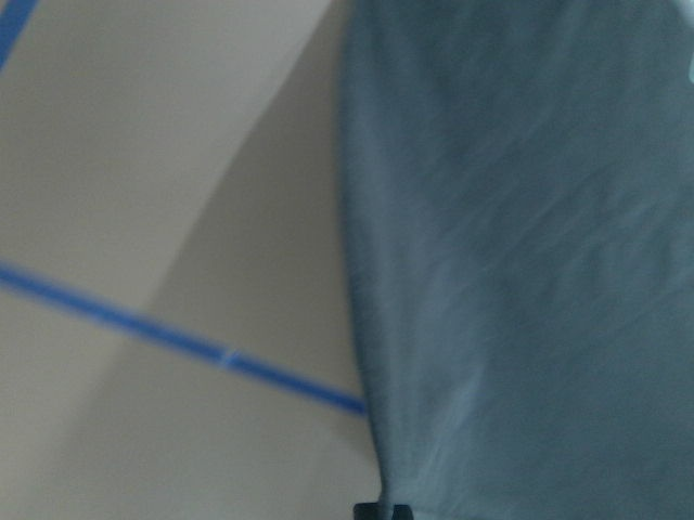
From the lens, pixel x=221, y=140 is about 0.24 m away.
Looking through the camera, pixel x=285, y=79 is about 0.24 m away.
The distance between the lens and pixel x=159, y=181 is 0.24 m.
